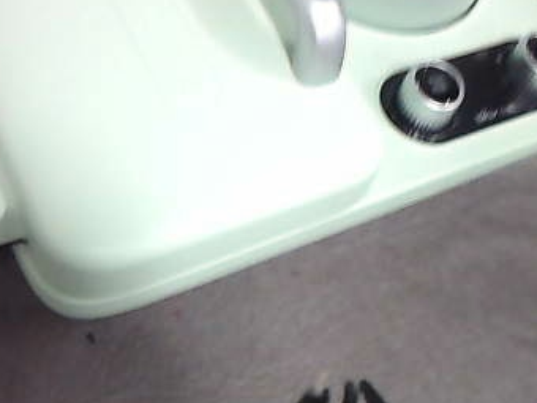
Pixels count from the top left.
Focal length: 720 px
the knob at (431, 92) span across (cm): 3.3
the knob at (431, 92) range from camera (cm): 38.6
